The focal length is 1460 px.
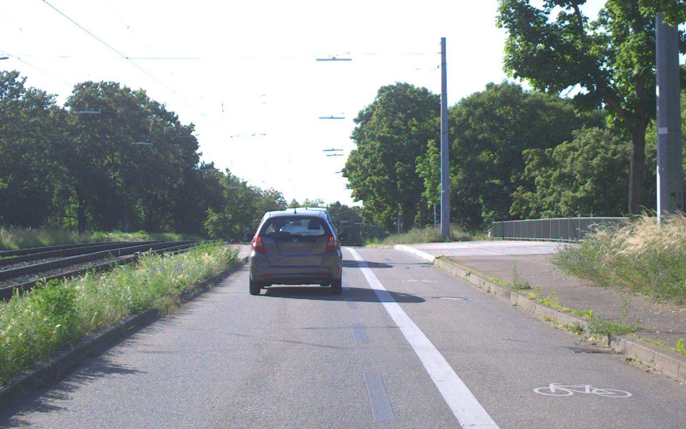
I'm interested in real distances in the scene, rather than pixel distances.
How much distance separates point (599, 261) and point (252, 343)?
41.8ft

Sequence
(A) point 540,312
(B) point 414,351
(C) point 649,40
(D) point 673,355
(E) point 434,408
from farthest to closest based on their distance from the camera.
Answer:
(C) point 649,40
(A) point 540,312
(B) point 414,351
(D) point 673,355
(E) point 434,408

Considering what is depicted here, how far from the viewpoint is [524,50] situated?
29563mm

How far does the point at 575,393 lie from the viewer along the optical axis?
39.9 ft

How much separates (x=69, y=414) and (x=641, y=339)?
7.40 metres

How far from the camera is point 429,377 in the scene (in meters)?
13.2

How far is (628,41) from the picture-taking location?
3180cm

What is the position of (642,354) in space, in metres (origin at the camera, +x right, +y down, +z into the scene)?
(3.11, 1.44, 15.13)

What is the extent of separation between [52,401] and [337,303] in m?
12.5

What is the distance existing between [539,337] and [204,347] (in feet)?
14.4

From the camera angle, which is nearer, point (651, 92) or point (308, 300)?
point (308, 300)

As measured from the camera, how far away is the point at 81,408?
1109 cm

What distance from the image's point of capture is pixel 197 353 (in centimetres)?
1525

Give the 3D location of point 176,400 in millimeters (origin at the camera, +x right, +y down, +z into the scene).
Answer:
(-1316, 1457, 11509)

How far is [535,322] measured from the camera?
20.4 meters

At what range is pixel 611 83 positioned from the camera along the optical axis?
29.2 m

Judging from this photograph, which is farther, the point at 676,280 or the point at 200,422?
the point at 676,280

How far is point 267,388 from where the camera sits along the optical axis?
1225 cm

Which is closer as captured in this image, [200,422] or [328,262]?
[200,422]

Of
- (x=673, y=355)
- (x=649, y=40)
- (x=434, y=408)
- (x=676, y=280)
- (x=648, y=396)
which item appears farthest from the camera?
(x=649, y=40)

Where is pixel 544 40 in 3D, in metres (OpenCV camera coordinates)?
(3.97, -3.41, 28.74)

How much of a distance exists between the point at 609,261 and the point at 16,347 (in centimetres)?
1905

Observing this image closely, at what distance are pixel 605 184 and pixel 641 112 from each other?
39.4 meters
